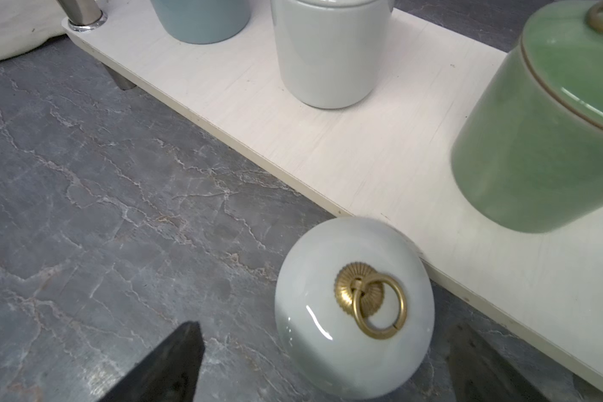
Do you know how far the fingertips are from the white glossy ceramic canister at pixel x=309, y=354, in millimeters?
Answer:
about 33 mm
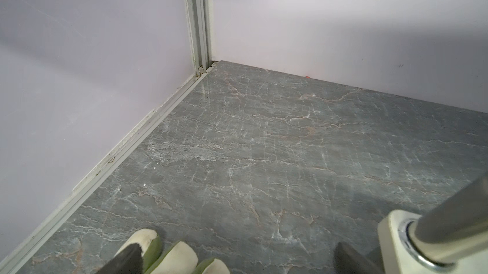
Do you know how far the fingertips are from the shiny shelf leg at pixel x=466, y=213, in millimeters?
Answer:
about 116 mm
